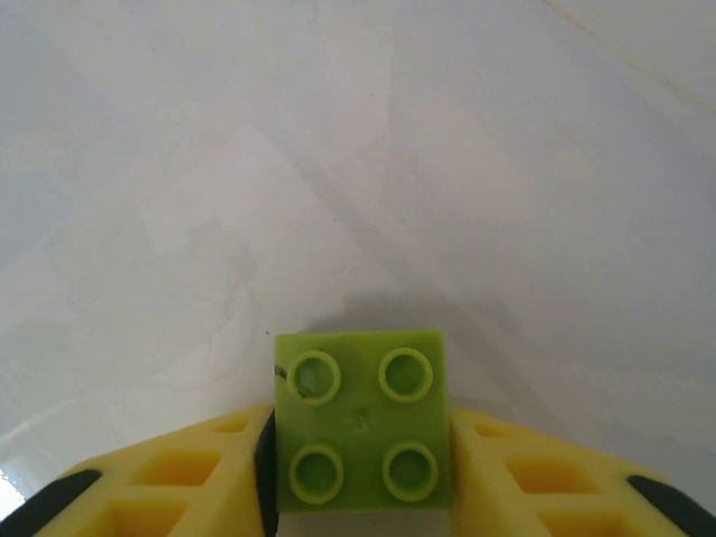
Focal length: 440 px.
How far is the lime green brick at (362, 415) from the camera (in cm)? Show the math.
Real span ≈ 3.1 cm
Edge pixels: (360, 333), (365, 509)
Span in the image = √((365 - 360)² + (509 - 333)²) = 176 px
Depth = focal length × real span / span in the image = 440 × 3.1 / 176 = 7.8 cm
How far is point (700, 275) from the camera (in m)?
0.101
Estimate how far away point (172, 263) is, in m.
0.105
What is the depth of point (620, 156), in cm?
10.6
